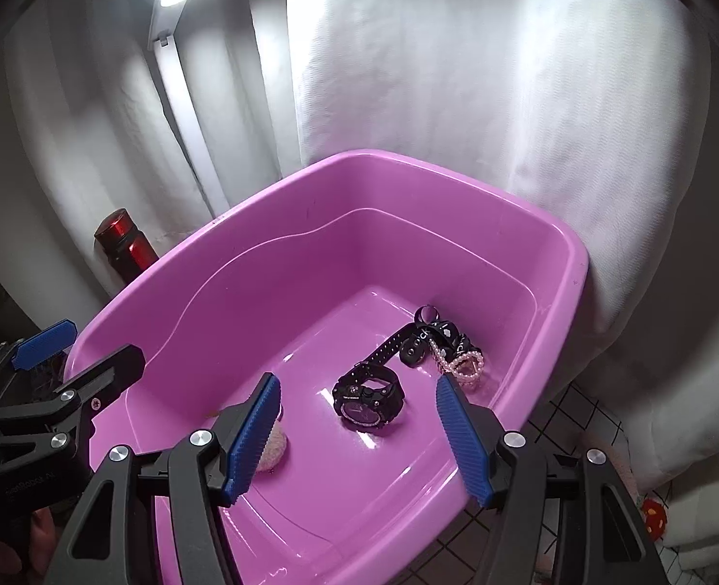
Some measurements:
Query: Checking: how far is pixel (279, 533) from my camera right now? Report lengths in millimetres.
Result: Looks like 213 millimetres.
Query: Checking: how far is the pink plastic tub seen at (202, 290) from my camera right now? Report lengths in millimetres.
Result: Looks like 238 millimetres.
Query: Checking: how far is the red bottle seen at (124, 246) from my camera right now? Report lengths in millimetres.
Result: Looks like 325 millimetres.
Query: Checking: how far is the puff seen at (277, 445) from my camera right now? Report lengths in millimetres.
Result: Looks like 246 millimetres.
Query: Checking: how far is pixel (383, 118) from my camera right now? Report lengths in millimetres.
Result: Looks like 260 millimetres.
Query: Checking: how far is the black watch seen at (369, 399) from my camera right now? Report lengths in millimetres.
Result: Looks like 248 millimetres.
